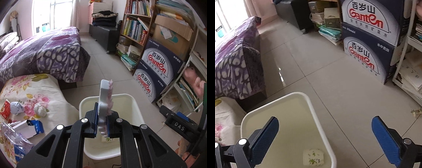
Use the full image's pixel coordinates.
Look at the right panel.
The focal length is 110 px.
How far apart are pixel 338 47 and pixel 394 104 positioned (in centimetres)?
57.5

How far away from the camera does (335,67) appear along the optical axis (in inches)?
27.80

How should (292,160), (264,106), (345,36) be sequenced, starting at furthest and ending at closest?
(345,36) → (292,160) → (264,106)

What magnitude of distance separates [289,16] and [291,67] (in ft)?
2.51

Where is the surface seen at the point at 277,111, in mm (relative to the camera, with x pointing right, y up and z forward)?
(-119, -78, 307)

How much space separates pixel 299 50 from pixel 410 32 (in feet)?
2.68

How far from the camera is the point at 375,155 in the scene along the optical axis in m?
0.35

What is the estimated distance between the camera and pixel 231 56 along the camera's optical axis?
0.41 metres

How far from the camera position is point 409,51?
444 mm

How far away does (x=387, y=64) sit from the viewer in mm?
454

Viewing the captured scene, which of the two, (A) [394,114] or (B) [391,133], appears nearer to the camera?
(B) [391,133]

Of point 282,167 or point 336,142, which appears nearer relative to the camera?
point 282,167

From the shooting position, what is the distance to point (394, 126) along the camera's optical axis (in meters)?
0.40

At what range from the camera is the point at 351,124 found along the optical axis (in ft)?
1.53

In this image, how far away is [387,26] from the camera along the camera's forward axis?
351 mm

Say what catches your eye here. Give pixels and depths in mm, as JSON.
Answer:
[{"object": "crumpled paper cup", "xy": [313, 156], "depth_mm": 370}]

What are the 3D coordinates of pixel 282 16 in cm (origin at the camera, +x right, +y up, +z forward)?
(-60.7, 110.7, 157.0)

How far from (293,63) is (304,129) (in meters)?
0.55
